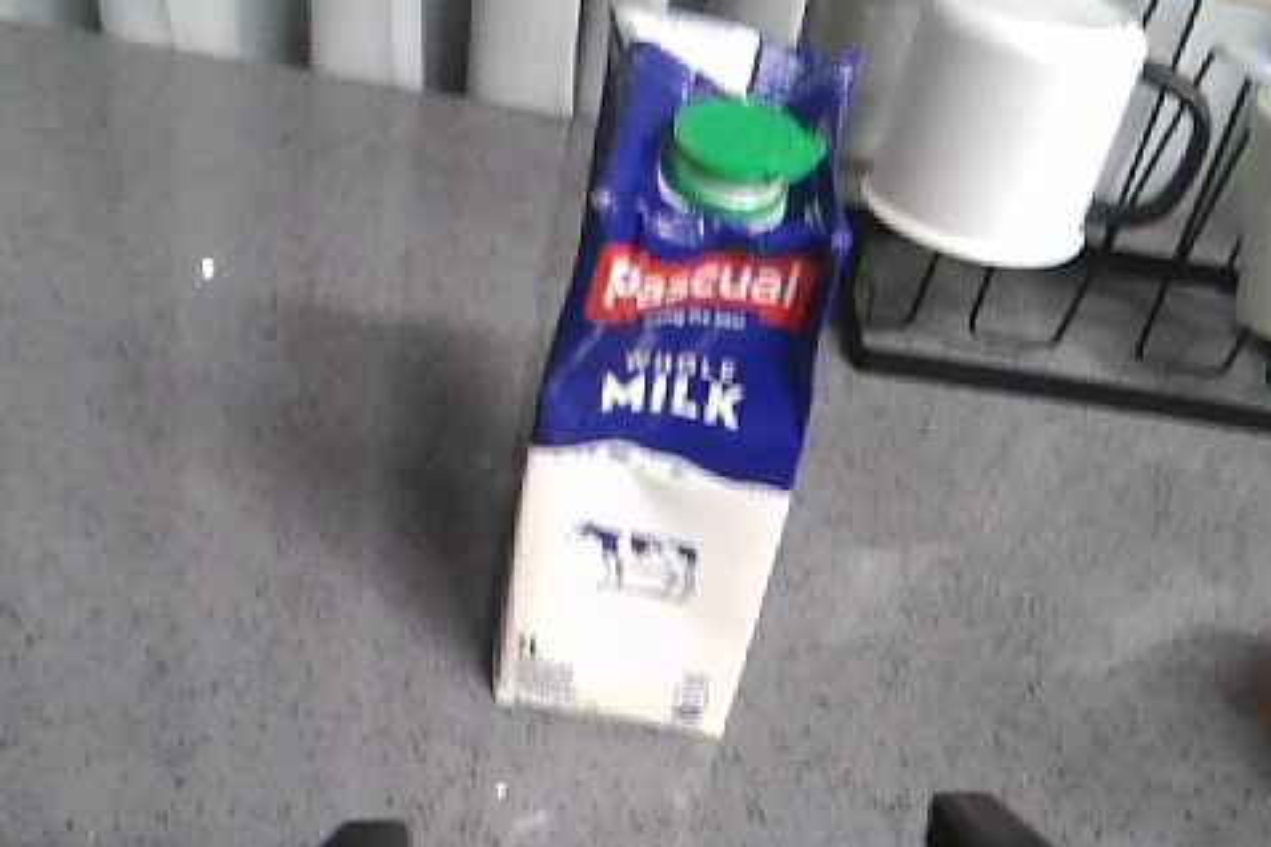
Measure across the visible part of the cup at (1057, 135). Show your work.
Physical size ≈ 12.6 cm
Opposite edges: (897, 82), (1193, 181)
Size in the image = sqrt((1193 - 897)^2 + (181 - 82)^2) = 312 px
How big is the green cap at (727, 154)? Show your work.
Physical size ≈ 3.2 cm
Opposite edges: (669, 143), (807, 171)
Size in the image = sqrt((807 - 669)^2 + (171 - 143)^2) = 141 px
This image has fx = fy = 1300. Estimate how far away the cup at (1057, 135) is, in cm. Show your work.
Distance = focal length * physical size / size in the image = 1300 * 12.6 / 312 = 52.5 cm
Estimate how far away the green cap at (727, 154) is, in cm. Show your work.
Distance = focal length * physical size / size in the image = 1300 * 3.2 / 141 = 29.5 cm
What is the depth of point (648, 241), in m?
0.299
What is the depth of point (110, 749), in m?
0.379
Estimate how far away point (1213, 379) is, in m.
0.635
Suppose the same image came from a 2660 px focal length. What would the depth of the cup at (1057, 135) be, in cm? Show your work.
Distance = focal length * physical size / size in the image = 2660 * 12.6 / 312 = 107.4 cm
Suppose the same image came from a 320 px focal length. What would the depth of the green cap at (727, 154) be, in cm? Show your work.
Distance = focal length * physical size / size in the image = 320 * 3.2 / 141 = 7.3 cm
